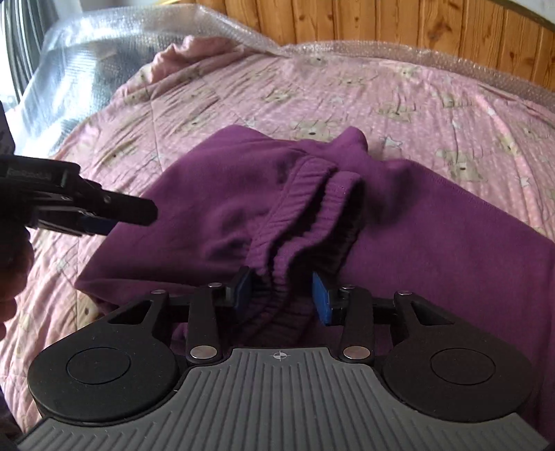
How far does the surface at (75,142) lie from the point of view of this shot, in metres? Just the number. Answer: 0.43
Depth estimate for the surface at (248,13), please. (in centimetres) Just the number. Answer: 47
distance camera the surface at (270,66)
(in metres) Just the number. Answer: 0.47
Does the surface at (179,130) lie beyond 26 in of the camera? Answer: Nope
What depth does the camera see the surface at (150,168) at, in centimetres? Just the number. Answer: 28
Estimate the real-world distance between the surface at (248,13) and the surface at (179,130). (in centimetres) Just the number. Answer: 39
